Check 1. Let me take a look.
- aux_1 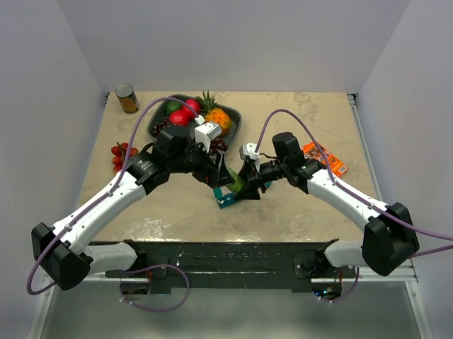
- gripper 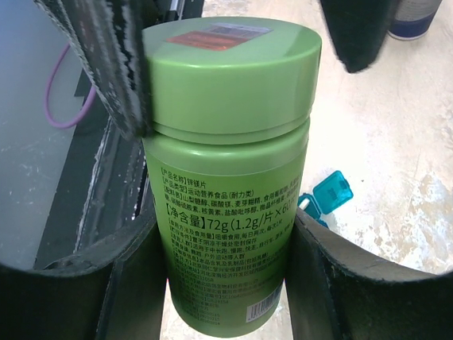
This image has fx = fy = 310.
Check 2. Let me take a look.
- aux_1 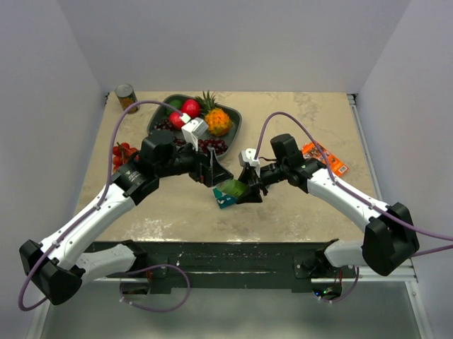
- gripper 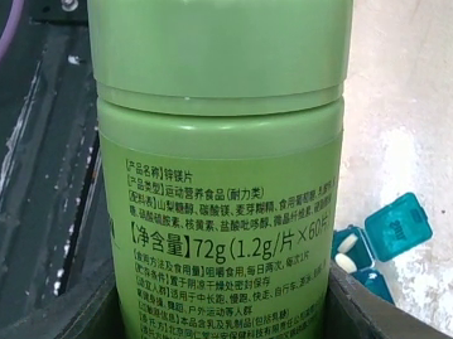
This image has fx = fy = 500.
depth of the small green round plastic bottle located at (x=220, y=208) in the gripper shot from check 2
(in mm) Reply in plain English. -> 85mm or so.
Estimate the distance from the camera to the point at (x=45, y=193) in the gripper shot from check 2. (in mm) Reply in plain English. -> Close to 355mm.
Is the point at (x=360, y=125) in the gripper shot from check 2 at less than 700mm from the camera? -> Yes
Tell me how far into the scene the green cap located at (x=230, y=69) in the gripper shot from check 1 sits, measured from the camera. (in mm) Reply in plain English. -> The green cap located at (x=230, y=69) in the gripper shot from check 1 sits about 60mm away.
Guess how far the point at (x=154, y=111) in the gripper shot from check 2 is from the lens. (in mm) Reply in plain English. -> Depth: 81mm.
